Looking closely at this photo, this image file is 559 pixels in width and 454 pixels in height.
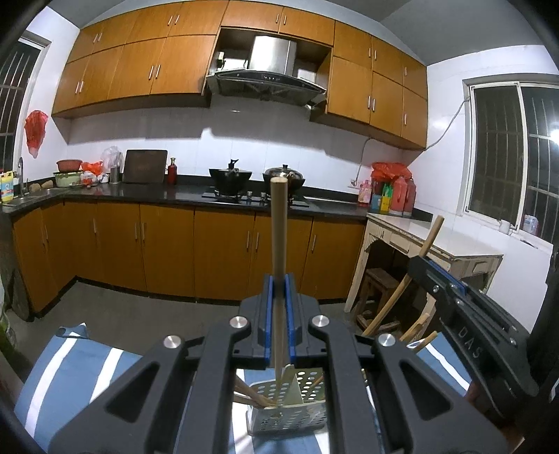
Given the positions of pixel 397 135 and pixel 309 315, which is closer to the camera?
pixel 309 315

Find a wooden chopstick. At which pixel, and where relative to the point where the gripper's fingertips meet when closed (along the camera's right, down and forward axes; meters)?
[278, 244], offset (0.000, -0.027, -0.030)

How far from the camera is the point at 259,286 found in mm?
1484

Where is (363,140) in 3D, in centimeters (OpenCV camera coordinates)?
(84.0, -86.6, 188.8)

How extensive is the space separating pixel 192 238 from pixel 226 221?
249 mm

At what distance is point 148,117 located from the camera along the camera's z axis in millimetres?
1470

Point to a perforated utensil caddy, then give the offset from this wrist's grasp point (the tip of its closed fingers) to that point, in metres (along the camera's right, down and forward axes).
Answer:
(307,390), offset (0.042, 0.203, 0.115)

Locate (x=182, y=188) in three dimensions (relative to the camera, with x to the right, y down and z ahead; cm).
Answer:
(-73.4, -30.2, 151.1)

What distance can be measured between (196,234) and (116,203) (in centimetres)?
61.0

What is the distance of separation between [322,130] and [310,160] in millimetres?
314

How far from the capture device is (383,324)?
50.65 inches

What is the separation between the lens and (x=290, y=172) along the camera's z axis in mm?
1477

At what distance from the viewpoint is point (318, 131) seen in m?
1.793

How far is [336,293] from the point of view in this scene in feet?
5.369

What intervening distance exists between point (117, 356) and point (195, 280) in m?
1.121

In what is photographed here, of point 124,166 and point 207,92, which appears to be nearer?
point 207,92

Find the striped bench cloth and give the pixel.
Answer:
(81,371)

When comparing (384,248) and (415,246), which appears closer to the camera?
(415,246)

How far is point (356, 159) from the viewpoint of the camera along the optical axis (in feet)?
6.321

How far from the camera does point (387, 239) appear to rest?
46.72 inches
